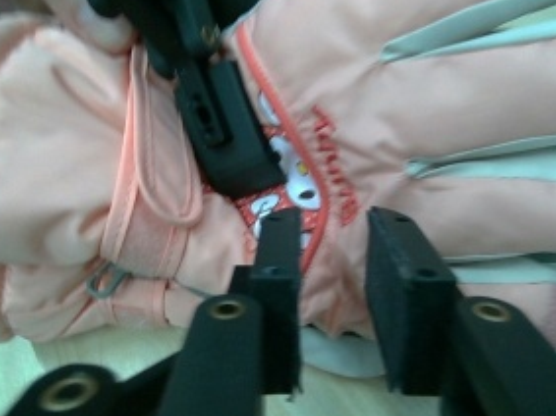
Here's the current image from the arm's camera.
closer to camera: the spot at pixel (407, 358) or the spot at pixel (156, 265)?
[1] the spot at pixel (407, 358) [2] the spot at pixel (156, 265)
1
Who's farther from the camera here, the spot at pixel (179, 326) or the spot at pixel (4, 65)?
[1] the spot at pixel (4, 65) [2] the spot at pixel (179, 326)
2
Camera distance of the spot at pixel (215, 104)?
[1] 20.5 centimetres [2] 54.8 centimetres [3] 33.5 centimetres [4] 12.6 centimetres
4
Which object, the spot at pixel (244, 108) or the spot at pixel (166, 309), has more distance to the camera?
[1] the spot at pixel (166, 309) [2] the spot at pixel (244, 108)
1
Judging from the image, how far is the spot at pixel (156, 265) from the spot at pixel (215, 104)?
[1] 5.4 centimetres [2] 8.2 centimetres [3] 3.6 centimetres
1
